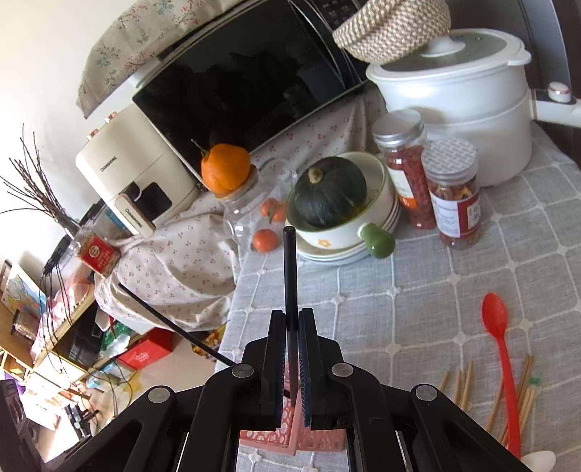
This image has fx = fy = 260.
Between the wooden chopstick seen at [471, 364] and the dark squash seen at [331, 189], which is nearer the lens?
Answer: The wooden chopstick.
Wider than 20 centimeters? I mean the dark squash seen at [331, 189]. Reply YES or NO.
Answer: NO.
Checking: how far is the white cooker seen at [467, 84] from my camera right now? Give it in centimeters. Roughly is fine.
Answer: 19 centimeters.
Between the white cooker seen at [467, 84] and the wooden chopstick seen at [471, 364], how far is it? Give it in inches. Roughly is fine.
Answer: 11 inches.
